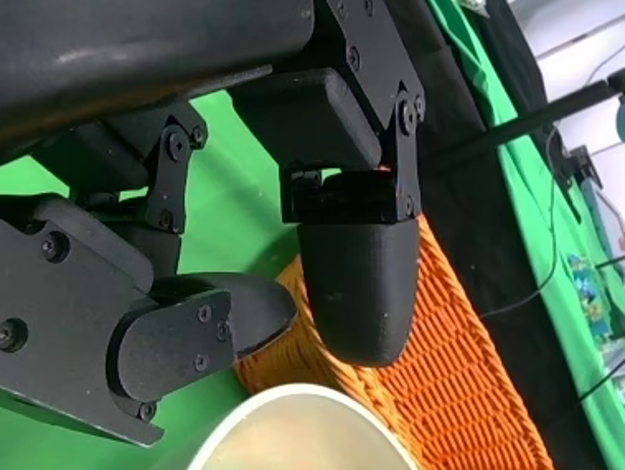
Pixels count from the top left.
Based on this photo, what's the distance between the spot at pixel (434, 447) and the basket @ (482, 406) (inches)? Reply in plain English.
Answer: Straight-line distance, the spot at pixel (434, 447) to the basket @ (482, 406): 1.8 in.
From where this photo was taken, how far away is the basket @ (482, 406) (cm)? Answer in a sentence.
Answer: The camera is separated from the basket @ (482, 406) by 47.5 cm.
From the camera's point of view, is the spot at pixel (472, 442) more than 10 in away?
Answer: Yep.
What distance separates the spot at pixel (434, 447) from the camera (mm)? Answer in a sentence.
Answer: The estimated depth of the spot at pixel (434, 447) from the camera is 479 mm.
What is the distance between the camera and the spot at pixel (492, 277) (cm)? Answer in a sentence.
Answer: Looking through the camera, the spot at pixel (492, 277) is about 88.1 cm away.
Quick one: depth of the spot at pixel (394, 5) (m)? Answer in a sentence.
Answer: The estimated depth of the spot at pixel (394, 5) from the camera is 0.770 m.
